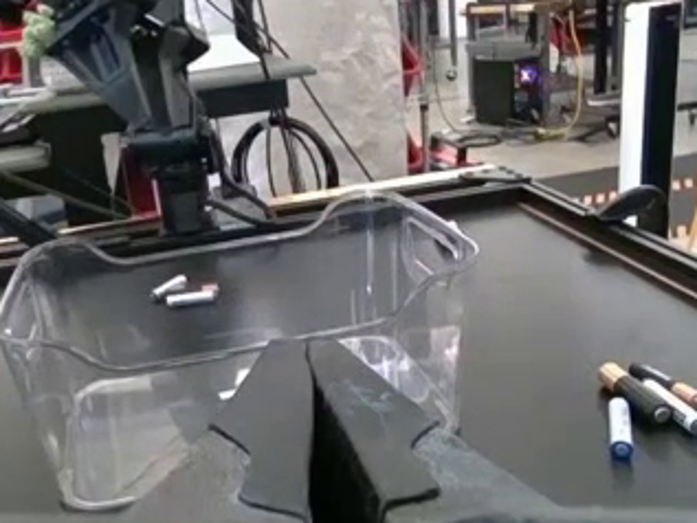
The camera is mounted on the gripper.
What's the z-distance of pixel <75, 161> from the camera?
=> 101.1 centimeters.
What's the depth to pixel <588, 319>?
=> 52.7 centimeters.
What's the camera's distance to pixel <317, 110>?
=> 187.9 centimeters.
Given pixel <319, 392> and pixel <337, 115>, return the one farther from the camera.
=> Pixel <337, 115>.
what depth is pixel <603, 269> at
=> 60.8 centimeters.
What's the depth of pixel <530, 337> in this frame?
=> 50.6 centimeters.
